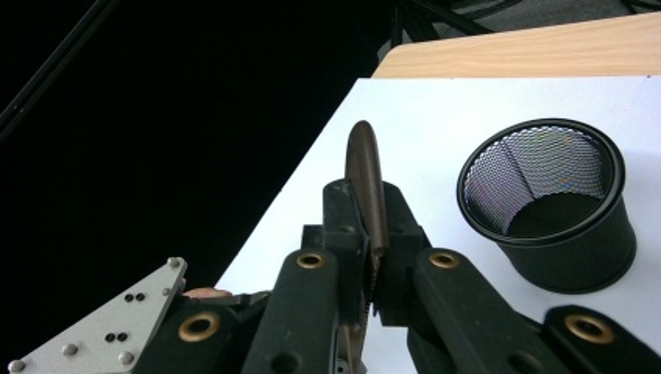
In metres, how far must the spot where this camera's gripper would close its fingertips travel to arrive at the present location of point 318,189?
0.40

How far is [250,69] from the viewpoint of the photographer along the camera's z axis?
120.1cm

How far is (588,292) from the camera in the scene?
0.24m

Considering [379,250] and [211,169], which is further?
[211,169]

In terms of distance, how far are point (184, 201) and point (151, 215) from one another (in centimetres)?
10.9

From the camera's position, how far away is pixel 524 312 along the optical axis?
0.26 meters

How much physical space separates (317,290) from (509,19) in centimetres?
165.6

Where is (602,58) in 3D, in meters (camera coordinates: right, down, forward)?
(0.280, -0.131, 0.345)

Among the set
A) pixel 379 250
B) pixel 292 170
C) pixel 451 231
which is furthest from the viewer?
pixel 292 170

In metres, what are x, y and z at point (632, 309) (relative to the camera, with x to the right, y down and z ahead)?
(0.197, 0.080, 0.219)

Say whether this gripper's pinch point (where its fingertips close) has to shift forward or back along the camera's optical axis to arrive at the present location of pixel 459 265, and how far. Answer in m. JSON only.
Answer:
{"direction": "back", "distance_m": 0.041}

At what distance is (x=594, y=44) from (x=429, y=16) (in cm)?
124.2

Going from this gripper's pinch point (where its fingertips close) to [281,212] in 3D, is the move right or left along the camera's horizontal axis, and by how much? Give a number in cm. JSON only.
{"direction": "left", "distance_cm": 8.5}

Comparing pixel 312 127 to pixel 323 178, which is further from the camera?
pixel 312 127

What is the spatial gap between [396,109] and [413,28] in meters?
1.18

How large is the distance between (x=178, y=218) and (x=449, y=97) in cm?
99.9

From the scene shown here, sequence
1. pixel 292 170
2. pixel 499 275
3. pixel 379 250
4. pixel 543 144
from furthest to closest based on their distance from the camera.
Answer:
pixel 292 170
pixel 499 275
pixel 543 144
pixel 379 250

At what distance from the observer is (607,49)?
0.35 m

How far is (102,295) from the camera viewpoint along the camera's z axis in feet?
3.42

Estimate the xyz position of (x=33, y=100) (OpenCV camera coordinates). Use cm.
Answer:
(-75.5, -21.8, 85.7)

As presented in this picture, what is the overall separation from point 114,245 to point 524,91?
1.14 metres

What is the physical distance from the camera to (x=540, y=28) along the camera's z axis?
0.42m

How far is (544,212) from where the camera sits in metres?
0.28

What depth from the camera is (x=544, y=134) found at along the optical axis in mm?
224

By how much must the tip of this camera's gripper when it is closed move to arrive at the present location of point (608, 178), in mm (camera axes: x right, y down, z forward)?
(149, -11, 78)

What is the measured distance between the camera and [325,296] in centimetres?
6.2

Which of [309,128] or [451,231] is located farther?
[309,128]
